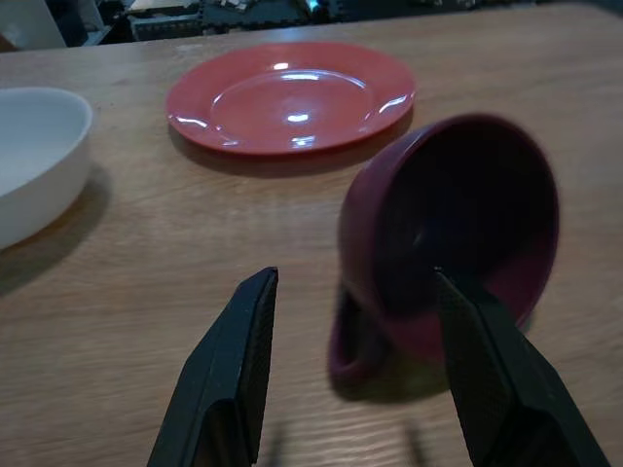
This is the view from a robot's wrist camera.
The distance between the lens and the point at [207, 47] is 46 cm.
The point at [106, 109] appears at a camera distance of 36 cm.
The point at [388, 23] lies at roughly 50 cm from the camera.
